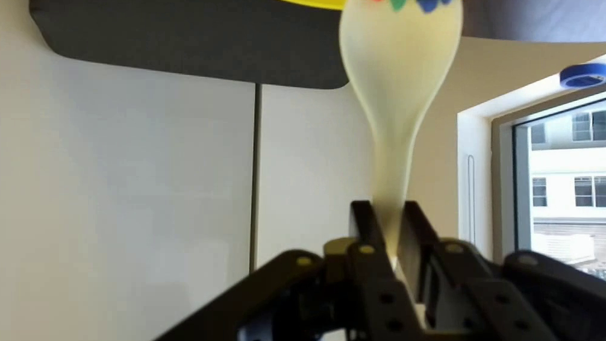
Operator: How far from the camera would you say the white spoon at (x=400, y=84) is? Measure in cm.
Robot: approx. 14.6 cm
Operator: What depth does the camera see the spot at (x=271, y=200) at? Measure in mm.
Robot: approx. 1595 mm
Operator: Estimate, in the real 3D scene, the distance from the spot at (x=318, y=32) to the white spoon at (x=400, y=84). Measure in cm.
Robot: approx. 127.9 cm
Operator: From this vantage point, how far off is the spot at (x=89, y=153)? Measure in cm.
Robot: approx. 143.0 cm
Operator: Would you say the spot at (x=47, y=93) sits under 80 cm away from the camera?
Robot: no
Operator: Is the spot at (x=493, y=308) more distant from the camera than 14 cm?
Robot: no
